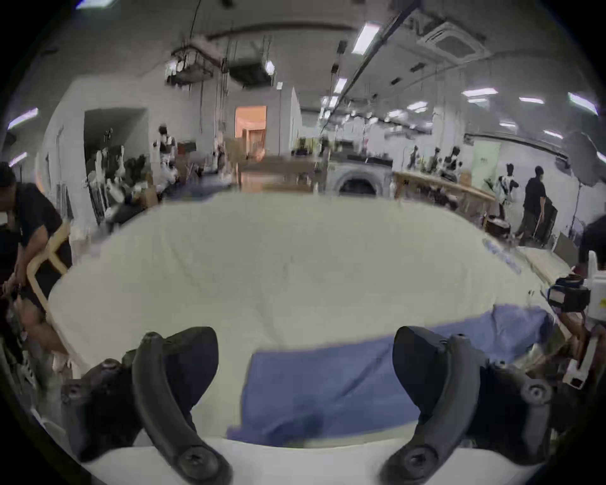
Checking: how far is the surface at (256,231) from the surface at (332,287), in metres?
~0.326 metres
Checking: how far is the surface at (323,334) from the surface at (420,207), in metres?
~1.098 metres
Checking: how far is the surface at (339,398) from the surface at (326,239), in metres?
~0.439 metres
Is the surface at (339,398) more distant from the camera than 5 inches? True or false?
true
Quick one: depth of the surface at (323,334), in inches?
About 10.5 inches from the camera.
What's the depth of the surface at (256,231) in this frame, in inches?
Somewhere near 22.6 inches.
